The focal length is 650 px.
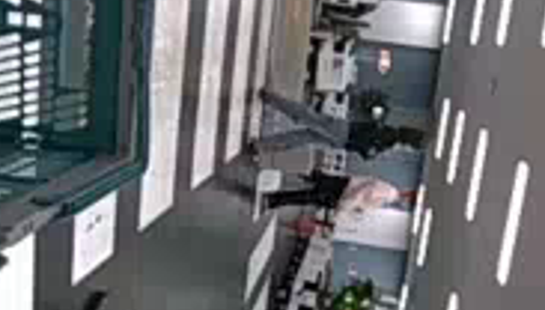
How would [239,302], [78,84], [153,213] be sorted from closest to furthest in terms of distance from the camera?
[78,84] → [153,213] → [239,302]

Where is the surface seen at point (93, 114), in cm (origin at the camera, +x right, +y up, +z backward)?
(-12.9, 2.9, -47.5)

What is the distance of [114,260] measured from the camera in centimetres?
305.5

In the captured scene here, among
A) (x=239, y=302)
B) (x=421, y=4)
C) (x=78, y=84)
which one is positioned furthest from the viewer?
(x=421, y=4)

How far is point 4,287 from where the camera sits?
0.618 m

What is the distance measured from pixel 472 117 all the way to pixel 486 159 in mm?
1672

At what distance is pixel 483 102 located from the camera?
8940 mm

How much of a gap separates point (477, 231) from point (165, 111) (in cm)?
556.4

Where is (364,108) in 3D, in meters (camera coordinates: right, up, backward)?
(1.749, 0.868, -12.158)

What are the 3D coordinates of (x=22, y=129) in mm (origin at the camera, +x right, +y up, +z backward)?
(-186, 19, -490)

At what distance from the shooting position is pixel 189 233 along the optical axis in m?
4.315

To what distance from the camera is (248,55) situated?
5464 mm

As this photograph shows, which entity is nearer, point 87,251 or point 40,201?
point 40,201

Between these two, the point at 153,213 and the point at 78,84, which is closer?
the point at 78,84

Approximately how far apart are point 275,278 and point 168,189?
656.4 centimetres

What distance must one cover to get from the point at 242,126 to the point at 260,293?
3466mm

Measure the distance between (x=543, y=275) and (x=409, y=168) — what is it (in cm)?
744.0

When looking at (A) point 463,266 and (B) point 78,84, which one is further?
(A) point 463,266

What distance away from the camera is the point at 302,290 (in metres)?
10.148

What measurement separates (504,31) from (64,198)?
27.746 feet

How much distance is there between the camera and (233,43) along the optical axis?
480.1 centimetres

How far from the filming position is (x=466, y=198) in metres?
9.033

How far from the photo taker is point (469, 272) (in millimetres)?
8036
